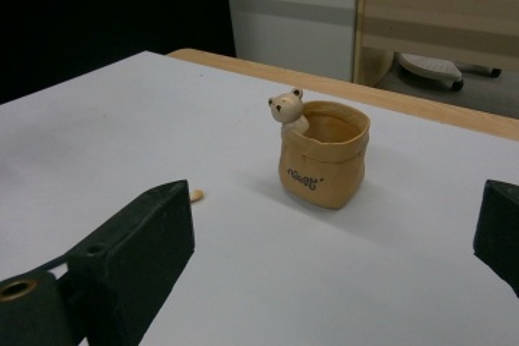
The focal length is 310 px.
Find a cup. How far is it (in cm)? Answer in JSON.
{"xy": [325, 156], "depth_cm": 25.6}
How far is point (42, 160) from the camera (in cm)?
37.2
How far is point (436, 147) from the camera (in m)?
0.368
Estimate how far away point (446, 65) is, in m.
1.790
